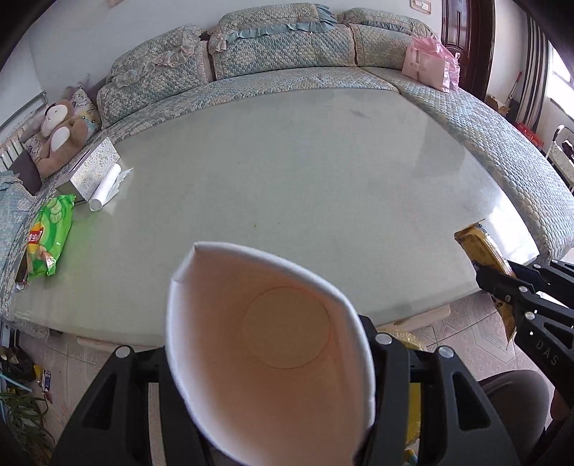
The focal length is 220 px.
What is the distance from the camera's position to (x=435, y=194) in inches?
10.87

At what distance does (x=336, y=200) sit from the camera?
0.286m

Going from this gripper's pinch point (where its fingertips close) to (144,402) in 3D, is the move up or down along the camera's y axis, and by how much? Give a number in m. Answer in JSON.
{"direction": "down", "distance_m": 0.026}

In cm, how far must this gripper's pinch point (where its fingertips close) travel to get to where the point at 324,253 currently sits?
12.2

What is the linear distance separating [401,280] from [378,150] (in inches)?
9.91

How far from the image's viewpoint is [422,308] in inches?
7.63

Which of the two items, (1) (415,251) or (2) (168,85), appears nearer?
(1) (415,251)

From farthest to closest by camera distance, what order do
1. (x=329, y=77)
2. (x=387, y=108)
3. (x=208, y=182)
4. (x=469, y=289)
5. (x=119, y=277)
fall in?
(x=329, y=77) → (x=387, y=108) → (x=208, y=182) → (x=119, y=277) → (x=469, y=289)

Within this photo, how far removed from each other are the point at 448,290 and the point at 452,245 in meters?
0.066

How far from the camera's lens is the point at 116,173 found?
40.0 cm

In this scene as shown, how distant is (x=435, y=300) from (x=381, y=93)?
26.20 inches

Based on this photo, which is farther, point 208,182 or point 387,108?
point 387,108

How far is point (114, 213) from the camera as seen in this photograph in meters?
0.335

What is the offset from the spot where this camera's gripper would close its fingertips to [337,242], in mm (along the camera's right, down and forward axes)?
(61, -34, 117)

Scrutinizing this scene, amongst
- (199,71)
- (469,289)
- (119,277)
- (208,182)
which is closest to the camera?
(469,289)

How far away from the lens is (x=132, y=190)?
36.8cm

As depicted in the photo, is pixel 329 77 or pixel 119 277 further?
pixel 329 77

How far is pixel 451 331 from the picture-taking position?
1.772ft

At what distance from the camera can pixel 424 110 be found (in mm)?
662

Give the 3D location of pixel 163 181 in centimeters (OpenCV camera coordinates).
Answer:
(-23.1, -11.4, 36.5)

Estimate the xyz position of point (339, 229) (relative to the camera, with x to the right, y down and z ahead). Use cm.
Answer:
(6.6, -1.3, 25.8)

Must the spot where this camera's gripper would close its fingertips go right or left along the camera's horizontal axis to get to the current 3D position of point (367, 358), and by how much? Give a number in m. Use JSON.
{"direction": "right", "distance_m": 0.027}

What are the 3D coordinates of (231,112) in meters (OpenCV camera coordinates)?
(-0.144, -0.355, 0.519)

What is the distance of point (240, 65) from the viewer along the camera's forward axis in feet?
3.329

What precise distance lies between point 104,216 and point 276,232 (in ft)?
1.208

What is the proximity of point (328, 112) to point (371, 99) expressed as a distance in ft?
0.621

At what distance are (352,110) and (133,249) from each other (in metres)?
0.547
